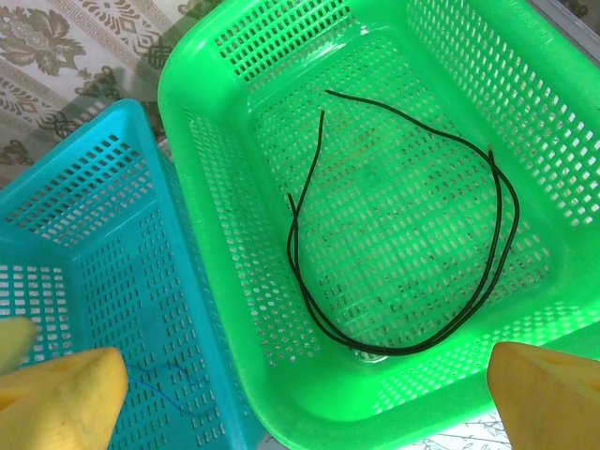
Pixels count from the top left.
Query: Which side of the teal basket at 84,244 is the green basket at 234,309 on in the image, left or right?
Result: Right
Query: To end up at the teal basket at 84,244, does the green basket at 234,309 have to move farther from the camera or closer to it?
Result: Farther
